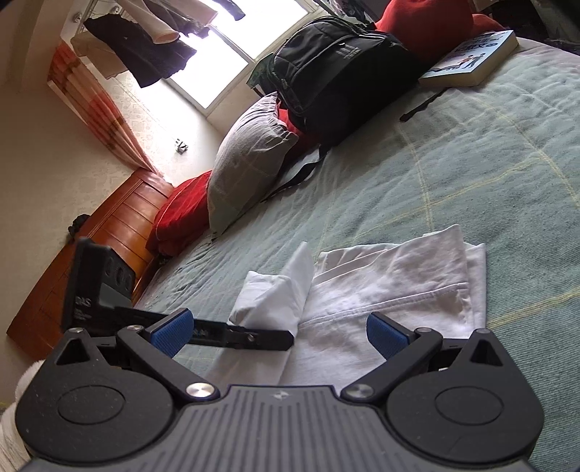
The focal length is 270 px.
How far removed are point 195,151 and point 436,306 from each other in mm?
2485

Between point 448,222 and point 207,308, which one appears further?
point 207,308

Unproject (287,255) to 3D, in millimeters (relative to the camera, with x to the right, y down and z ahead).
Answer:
(9, 8, 423)

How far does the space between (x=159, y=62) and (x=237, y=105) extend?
41.39 inches

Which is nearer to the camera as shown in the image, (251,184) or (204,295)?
(204,295)

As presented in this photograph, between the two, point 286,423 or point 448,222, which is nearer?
point 286,423

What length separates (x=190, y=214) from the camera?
1.101m

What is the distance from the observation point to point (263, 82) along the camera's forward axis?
65.57 inches

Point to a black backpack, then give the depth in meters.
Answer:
[337, 69], 0.466 meters

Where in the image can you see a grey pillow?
(247,163)

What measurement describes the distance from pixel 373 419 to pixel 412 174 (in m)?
0.335

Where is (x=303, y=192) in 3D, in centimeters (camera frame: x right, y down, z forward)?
(4.6, -12.5, 57.3)

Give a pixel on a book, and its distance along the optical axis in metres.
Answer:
(471, 62), 0.334 metres

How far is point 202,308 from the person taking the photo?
557mm

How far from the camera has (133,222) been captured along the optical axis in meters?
1.507

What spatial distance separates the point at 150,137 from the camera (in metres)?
1.946

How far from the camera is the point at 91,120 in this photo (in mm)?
1437

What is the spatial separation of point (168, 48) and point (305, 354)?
7.008ft

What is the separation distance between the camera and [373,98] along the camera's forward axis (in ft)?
1.698

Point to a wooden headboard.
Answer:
(125, 219)

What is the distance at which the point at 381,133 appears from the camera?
1.521 ft
